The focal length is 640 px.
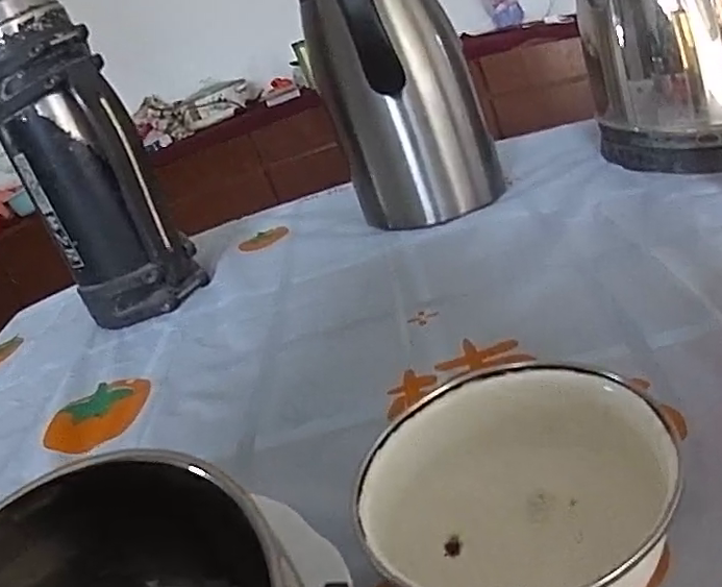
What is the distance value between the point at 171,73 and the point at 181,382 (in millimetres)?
2371

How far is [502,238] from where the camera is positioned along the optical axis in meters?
0.463

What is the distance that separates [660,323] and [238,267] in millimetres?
393

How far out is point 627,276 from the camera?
36.3cm

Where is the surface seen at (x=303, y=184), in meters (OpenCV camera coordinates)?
(-0.195, -0.395, 2.266)

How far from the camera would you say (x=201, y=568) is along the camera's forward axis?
152mm

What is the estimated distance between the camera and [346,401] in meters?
0.333

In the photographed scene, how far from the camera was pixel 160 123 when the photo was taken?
2.427 metres

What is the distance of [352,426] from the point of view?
0.312 m

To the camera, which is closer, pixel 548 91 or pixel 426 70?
pixel 426 70

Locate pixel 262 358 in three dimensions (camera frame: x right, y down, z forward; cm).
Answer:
(-6.5, 4.2, 41.4)

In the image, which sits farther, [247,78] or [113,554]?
[247,78]

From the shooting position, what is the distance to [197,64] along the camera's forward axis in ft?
8.085

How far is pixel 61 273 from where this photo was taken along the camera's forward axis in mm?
2411

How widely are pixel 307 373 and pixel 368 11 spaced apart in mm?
252

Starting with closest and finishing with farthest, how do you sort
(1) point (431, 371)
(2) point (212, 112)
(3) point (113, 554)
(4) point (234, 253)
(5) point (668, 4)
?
(3) point (113, 554), (1) point (431, 371), (5) point (668, 4), (4) point (234, 253), (2) point (212, 112)

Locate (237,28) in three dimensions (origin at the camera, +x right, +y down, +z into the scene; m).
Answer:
(-0.453, -1.092, 2.403)

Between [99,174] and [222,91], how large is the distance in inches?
78.89

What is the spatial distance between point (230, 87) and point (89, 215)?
6.636ft

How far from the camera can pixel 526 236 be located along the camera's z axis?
17.89 inches

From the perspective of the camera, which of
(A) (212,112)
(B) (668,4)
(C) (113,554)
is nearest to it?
(C) (113,554)

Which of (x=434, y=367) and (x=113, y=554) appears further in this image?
(x=434, y=367)

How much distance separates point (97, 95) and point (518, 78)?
6.107 feet
